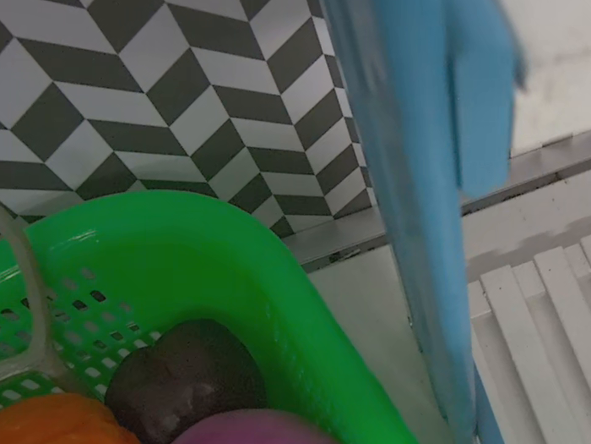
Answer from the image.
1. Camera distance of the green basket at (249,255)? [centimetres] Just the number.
27
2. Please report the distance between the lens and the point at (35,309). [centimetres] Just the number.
29
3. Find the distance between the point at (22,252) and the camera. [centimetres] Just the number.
29
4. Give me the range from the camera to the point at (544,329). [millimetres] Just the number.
300
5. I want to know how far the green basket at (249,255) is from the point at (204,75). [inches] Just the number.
3
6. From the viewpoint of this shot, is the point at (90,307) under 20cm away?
nope
